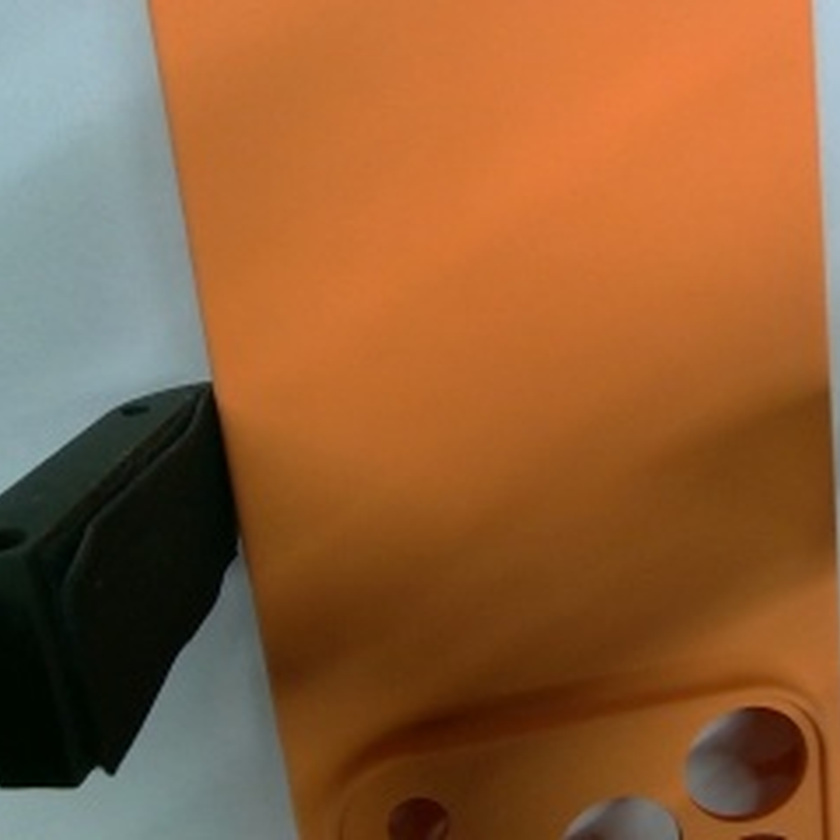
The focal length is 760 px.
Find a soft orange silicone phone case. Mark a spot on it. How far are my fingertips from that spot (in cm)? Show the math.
Where the fingertips would meet: at (576, 463), depth ≈ 11.2 cm
Soft orange silicone phone case: at (498, 183), depth ≈ 8.1 cm
Forward = object depth − fingertip depth = 8.1 − 11.2 = -3.1 cm
Right of the fingertips ≈ -1.1 cm
Down from the fingertips ≈ -3.2 cm
Straight-line distance = √(forward² + right² + down²) = √((-3.1)² + (-1.1)² + (-3.2)²) = 4.6 cm
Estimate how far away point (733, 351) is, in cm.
8.7
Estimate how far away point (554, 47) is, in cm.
7.9
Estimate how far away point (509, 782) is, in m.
0.090
